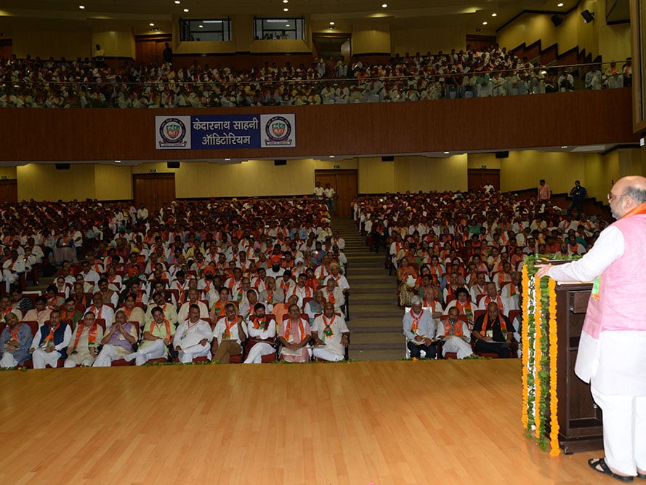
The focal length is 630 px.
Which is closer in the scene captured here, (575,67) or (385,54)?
(575,67)

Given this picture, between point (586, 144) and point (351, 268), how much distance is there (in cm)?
730

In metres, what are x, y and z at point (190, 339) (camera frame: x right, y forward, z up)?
(-1.56, 7.37, -1.14)

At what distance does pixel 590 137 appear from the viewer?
1544cm

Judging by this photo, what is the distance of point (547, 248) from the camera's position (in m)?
10.7

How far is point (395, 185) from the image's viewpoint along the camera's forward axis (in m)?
23.0

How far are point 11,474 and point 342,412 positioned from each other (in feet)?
7.27

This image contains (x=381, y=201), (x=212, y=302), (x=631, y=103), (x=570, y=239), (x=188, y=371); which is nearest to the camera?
(x=188, y=371)

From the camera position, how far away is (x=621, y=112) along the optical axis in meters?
15.1

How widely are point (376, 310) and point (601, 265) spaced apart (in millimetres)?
7208

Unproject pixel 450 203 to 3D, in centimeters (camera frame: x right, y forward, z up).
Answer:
(342, 1683, 103)

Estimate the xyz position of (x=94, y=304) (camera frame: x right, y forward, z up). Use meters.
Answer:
(-2.96, 8.14, -0.80)

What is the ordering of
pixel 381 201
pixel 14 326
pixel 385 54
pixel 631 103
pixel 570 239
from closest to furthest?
pixel 14 326 < pixel 570 239 < pixel 631 103 < pixel 381 201 < pixel 385 54

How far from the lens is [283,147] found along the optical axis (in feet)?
53.8

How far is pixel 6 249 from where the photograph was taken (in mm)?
11442

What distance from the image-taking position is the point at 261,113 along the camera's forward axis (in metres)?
16.2

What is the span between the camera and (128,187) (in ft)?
75.7

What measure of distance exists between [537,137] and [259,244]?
8.04 m

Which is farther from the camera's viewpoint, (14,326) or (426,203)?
(426,203)

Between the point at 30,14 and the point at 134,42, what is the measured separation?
3970mm

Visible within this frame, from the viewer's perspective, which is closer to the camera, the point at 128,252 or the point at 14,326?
the point at 14,326

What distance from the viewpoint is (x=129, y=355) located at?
7.15 meters

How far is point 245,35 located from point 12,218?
12720 mm
